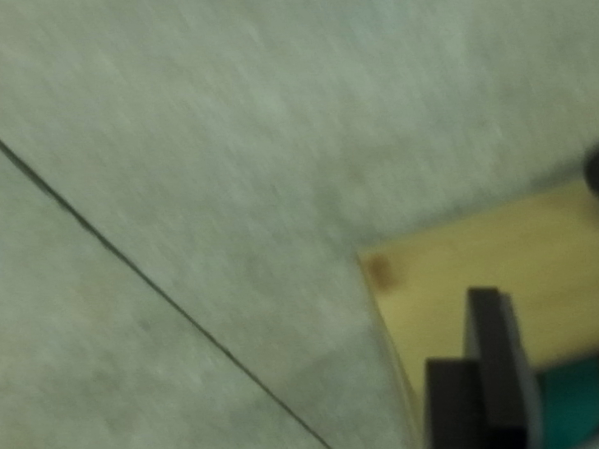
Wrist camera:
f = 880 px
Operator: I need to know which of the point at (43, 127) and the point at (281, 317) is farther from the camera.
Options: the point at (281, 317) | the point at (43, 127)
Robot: the point at (281, 317)
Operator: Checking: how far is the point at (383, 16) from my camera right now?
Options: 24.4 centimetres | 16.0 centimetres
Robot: 24.4 centimetres
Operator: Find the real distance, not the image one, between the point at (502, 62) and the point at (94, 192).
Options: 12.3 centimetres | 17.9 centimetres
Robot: 12.3 centimetres
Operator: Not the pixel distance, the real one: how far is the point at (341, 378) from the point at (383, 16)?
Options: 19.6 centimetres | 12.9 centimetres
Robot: 12.9 centimetres
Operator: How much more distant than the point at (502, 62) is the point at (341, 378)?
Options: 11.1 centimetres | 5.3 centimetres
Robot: 5.3 centimetres
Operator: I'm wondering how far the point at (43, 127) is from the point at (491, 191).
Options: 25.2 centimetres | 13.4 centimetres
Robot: 13.4 centimetres
